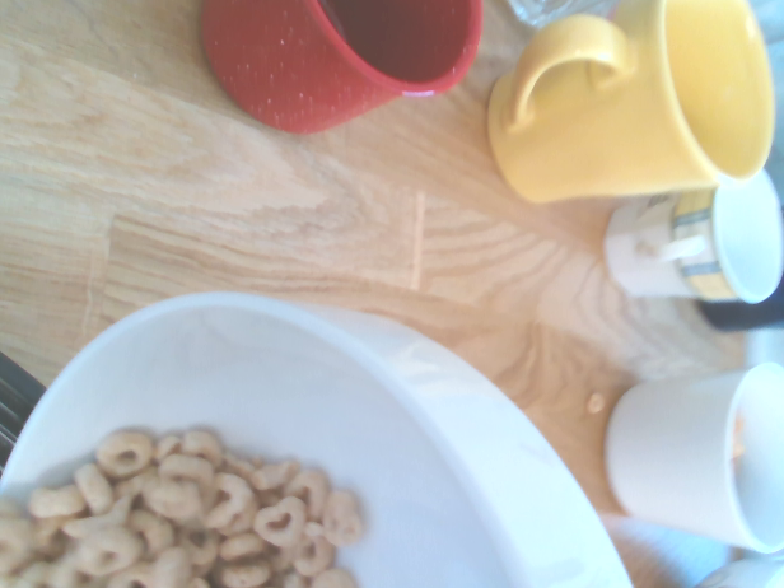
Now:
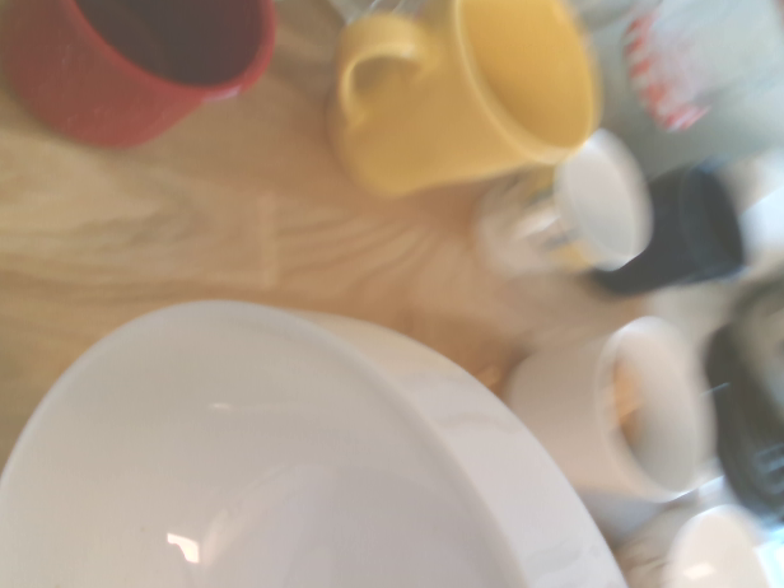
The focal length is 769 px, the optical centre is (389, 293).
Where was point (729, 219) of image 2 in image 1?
out of view
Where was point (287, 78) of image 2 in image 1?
hidden
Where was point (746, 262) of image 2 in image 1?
out of view
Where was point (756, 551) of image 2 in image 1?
out of view
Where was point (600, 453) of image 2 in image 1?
[709, 496]
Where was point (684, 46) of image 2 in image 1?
out of view
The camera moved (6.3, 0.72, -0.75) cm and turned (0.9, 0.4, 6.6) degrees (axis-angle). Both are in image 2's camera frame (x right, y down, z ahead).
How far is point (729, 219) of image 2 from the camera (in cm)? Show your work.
Same point in image 1: out of view, so can't triangulate
Depth ≈ 51.3 cm
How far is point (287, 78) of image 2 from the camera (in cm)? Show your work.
Same point in image 1: hidden, so can't triangulate
Depth ≈ 41.7 cm
